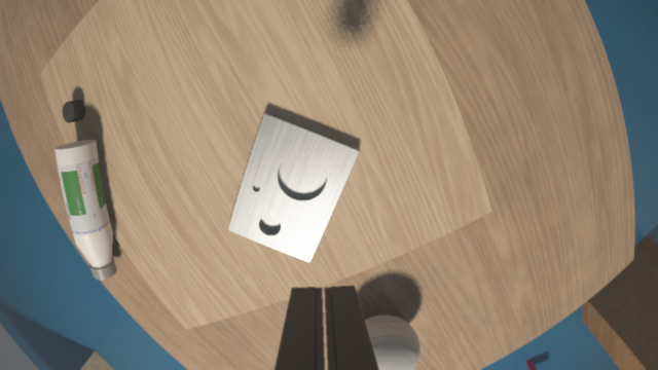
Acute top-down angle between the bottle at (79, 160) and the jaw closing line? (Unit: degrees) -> About 87 deg.
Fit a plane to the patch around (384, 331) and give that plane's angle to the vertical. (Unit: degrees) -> About 9 deg.
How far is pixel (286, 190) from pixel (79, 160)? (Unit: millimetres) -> About 191mm.
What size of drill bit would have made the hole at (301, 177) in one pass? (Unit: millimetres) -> About 37mm.
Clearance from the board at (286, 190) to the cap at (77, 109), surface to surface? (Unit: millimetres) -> About 185mm.
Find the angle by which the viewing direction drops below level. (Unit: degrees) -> About 72 deg.
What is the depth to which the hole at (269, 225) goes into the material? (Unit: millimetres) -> About 8mm.
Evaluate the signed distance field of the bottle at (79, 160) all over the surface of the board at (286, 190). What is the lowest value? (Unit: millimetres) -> About 134mm.
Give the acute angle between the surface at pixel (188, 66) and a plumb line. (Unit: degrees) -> About 90 deg.
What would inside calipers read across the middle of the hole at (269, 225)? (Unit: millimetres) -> About 18mm.
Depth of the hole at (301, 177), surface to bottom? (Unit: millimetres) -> About 6mm.
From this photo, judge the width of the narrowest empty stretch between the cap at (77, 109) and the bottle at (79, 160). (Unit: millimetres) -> About 20mm.
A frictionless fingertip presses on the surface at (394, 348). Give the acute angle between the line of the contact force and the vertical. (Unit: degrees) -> About 52 deg.
